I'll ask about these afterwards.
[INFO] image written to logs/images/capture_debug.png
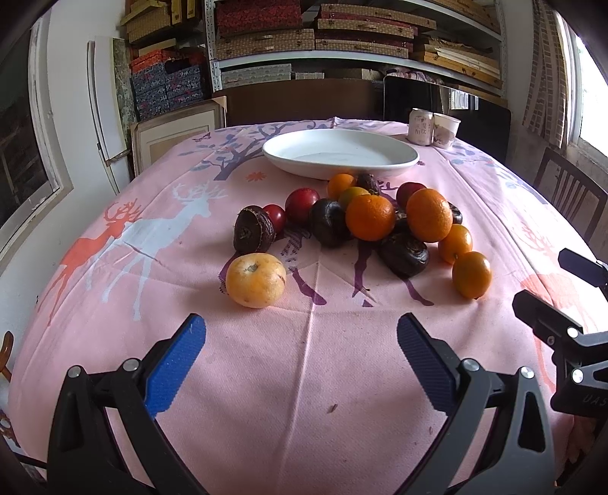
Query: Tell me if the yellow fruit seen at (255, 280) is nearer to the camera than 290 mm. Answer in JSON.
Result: {"estimate": true}
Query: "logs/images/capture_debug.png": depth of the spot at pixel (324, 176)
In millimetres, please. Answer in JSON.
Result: {"estimate_mm": 276}
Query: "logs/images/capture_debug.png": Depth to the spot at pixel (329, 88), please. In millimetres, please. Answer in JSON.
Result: {"estimate_mm": 1035}
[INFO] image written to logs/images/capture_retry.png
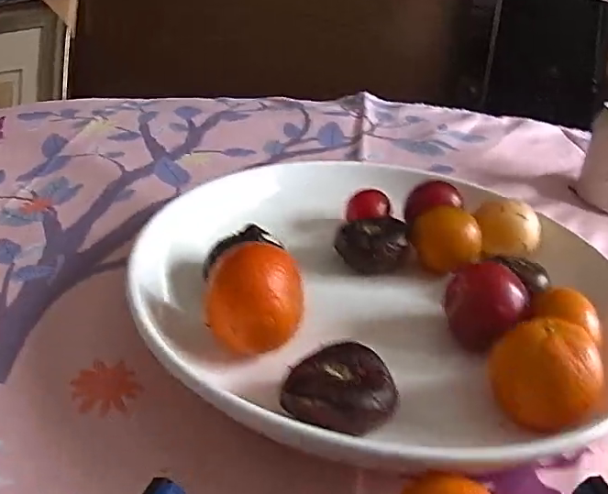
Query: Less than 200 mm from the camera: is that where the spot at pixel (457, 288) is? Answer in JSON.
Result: {"estimate": false}
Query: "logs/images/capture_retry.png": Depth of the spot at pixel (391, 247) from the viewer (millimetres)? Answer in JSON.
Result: {"estimate_mm": 299}
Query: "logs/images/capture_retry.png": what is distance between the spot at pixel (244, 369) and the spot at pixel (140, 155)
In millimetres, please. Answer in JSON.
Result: {"estimate_mm": 278}
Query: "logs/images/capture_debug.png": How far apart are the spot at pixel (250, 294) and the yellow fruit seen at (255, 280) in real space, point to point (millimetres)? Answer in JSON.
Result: {"estimate_mm": 10}
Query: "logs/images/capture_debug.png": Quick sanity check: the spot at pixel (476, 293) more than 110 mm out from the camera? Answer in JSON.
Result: {"estimate": true}
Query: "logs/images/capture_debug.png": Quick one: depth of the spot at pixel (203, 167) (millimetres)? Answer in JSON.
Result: {"estimate_mm": 401}
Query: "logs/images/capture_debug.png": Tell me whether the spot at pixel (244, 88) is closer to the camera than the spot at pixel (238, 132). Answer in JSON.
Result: {"estimate": false}
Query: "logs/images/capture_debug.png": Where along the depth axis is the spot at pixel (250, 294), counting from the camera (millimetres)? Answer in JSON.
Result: {"estimate_mm": 150}
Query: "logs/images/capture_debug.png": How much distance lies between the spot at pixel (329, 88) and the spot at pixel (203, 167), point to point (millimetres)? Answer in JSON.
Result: {"estimate_mm": 1012}
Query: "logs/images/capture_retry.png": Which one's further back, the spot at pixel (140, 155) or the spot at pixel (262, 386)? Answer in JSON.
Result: {"estimate": "spot at pixel (140, 155)"}
